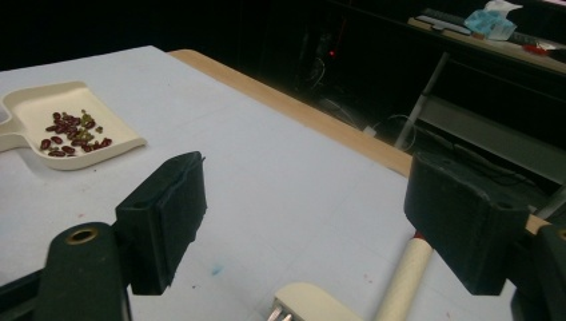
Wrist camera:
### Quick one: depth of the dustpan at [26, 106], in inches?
14.9 in

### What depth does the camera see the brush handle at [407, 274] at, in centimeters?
25.6 cm

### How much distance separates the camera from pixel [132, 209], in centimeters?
6.4 cm

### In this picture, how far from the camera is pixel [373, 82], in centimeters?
176.9 cm

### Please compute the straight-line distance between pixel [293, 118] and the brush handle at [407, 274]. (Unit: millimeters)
325 mm

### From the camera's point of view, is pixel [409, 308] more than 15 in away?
no

